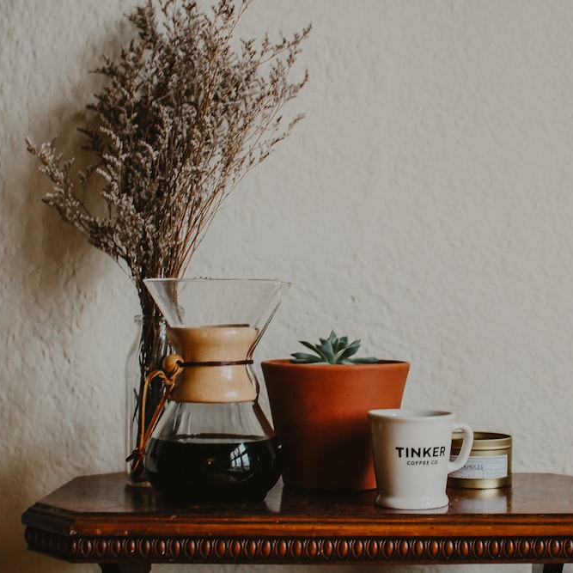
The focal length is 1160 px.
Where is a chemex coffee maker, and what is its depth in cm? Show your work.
Position in the image: (210, 393)
Edges: (207, 502), (216, 280)
Apparent size = √((216 − 207)² + (502 − 280)²) = 222 px
True size ≈ 21.2 cm
Depth = focal length × true size ÷ apparent size = 1160 × 21.2 ÷ 222 = 110.8 cm
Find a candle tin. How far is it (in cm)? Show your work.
Position in the image: (483, 462)
Edges: (449, 486), (512, 440)
Apparent size = √((512 − 449)² + (486 − 440)²) = 78 px
True size ≈ 7.9 cm
Depth = focal length × true size ÷ apparent size = 1160 × 7.9 ÷ 78 = 117.5 cm
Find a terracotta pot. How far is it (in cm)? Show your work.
Position in the image: (330, 419)
Edges: (301, 488), (352, 364)
Apparent size = √((352 − 301)² + (488 − 364)²) = 134 px
True size ≈ 13.3 cm
Depth = focal length × true size ÷ apparent size = 1160 × 13.3 ÷ 134 = 115.1 cm
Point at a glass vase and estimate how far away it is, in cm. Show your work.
Position in the image: (136, 382)
Edges: (131, 484), (151, 317)
Apparent size = √((151 − 131)² + (484 − 317)²) = 168 px
True size ≈ 17.5 cm
Depth = focal length × true size ÷ apparent size = 1160 × 17.5 ÷ 168 = 120.8 cm
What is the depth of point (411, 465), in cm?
107.6
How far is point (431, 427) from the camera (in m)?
1.077
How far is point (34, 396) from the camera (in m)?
1.313
